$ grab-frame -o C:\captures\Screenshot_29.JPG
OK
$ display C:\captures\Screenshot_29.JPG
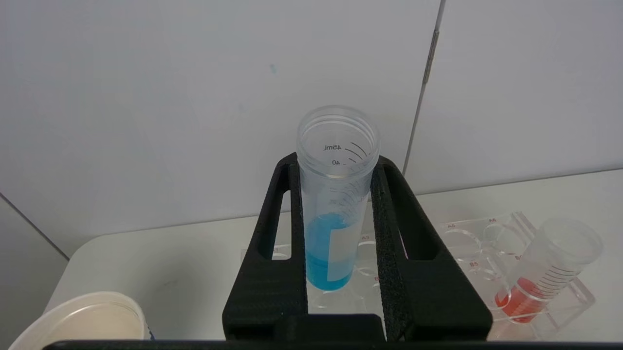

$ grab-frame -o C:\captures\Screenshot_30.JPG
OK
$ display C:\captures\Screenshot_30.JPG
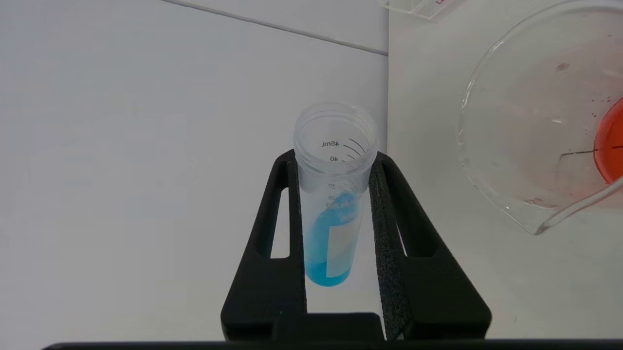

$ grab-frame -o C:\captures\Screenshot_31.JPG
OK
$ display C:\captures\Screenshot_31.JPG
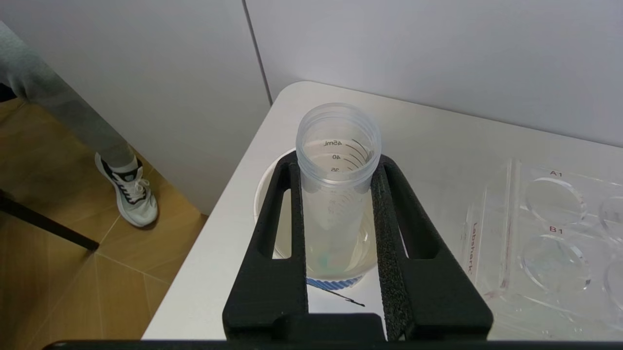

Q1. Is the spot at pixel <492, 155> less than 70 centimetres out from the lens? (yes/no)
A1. Yes.

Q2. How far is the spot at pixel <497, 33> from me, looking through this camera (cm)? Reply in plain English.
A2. Looking through the camera, the spot at pixel <497, 33> is about 22.9 centimetres away.

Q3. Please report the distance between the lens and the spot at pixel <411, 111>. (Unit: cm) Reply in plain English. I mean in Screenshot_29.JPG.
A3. The distance between the lens and the spot at pixel <411, 111> is 30.6 centimetres.

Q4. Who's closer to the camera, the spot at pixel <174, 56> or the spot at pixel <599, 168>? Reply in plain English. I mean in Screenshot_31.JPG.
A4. Of the spot at pixel <174, 56> and the spot at pixel <599, 168>, the lower depth value goes to the spot at pixel <599, 168>.

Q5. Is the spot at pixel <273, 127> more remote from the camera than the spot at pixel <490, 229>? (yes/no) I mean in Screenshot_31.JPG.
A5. Yes.

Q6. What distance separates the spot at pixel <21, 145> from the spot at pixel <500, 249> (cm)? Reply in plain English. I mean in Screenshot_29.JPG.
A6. The actual distance between the spot at pixel <21, 145> and the spot at pixel <500, 249> is close to 41.3 centimetres.

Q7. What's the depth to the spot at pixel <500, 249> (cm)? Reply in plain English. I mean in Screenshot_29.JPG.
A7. The camera sees the spot at pixel <500, 249> at a depth of 24.8 centimetres.

